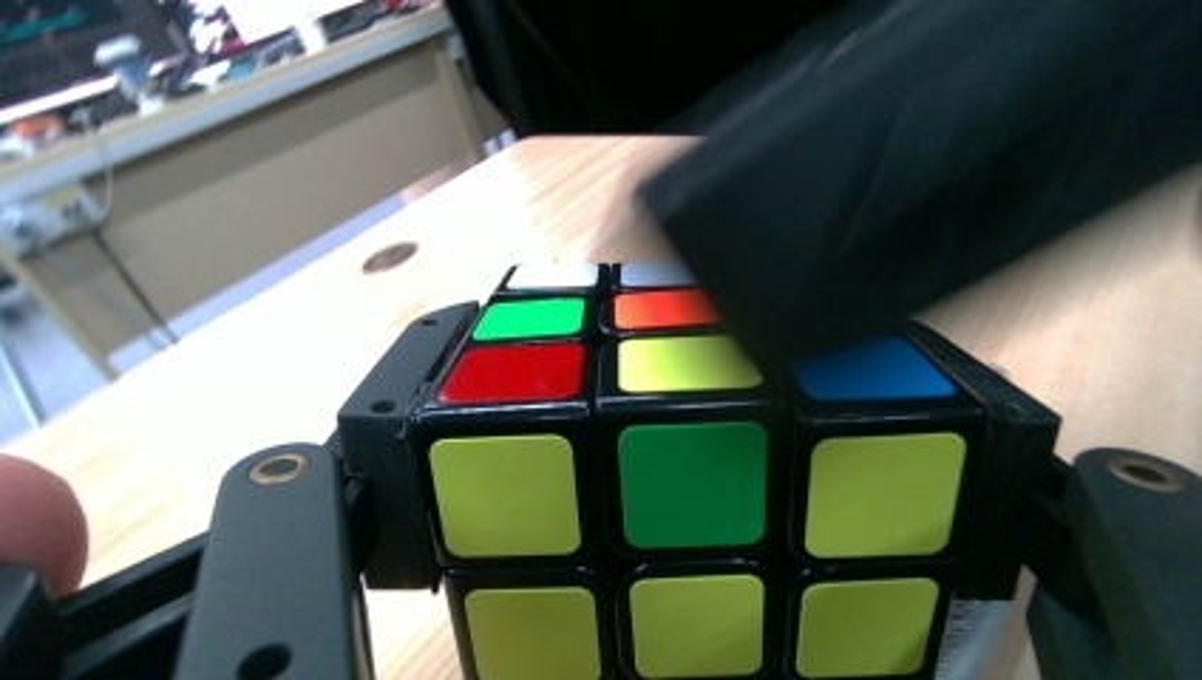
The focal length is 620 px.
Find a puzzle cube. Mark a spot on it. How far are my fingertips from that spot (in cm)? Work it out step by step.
Where the fingertips would meet: at (655, 350), depth: about 11.2 cm
Puzzle cube: at (695, 497), depth: about 7.2 cm
Forward = object depth - fingertip depth = 7.2 - 11.2 = -4.0 cm
Right of the fingertips: about 0.1 cm
Down from the fingertips: about 1.6 cm
Distance = sqrt(forward^2 + right^2 + down^2) = sqrt((-4.0)^2 + 0.1^2 + 1.6^2) = 4.3 cm
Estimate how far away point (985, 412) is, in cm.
6.8
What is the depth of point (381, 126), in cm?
167.9
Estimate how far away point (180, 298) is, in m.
1.39
